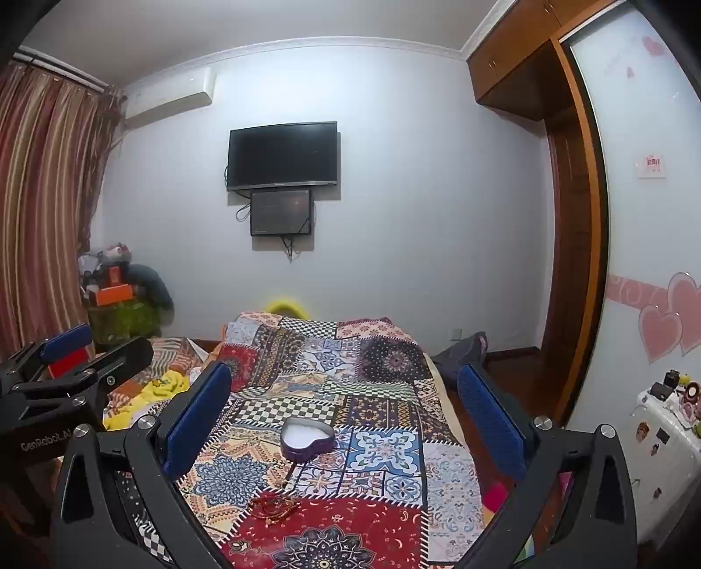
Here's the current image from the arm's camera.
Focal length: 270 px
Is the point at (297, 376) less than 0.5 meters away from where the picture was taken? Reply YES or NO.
NO
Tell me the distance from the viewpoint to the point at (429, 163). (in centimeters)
approx. 161.3 centimeters
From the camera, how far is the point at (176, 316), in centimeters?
approx. 179.9 centimeters
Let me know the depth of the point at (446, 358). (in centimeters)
approx. 161.2 centimeters
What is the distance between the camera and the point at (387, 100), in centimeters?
approx. 151.7 centimeters
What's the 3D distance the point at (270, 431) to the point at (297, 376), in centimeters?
approx. 34.4 centimeters
